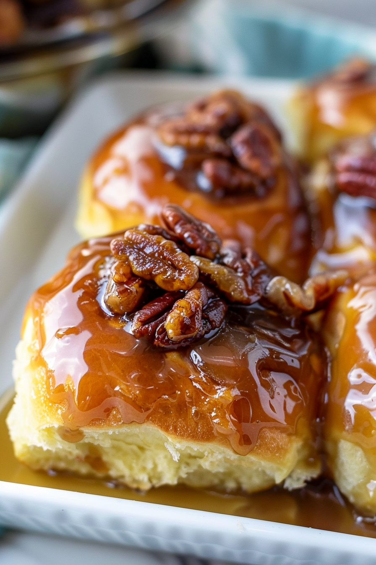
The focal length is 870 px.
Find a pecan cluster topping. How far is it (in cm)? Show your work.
Location: (195, 281)
Edges: (107, 275), (335, 289)
Span in pixels = sqrt((335 - 107)^2 + (289 - 275)^2) = 228 px
Actual span ≈ 5.8 cm
Distance from the camera = focal length * actual span / span in pixels = 870 * 5.8 / 228 = 22.1 cm
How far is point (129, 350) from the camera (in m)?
0.210
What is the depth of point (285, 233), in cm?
26.6
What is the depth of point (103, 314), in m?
0.215
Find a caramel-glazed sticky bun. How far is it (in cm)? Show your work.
Location: (171, 363)
Edges: (19, 357), (323, 368)
Span in pixels = sqrt((323 - 19)^2 + (368 - 357)^2) = 304 px
Actual span ≈ 7.5 cm
Distance from the camera = focal length * actual span / span in pixels = 870 * 7.5 / 304 = 21.5 cm
